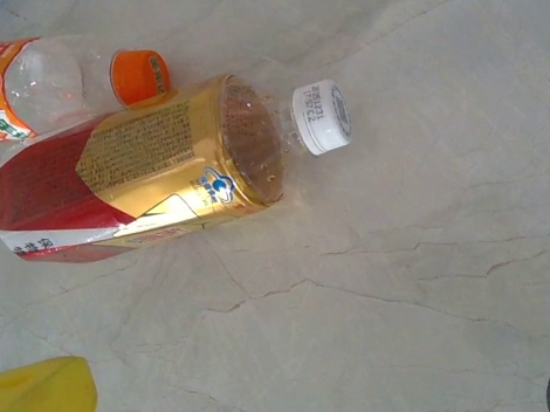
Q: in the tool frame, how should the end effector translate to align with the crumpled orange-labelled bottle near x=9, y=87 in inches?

left 6.4 inches / up 0.9 inches

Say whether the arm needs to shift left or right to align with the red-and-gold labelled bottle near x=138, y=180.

left

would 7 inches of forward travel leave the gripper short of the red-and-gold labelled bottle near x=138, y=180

no

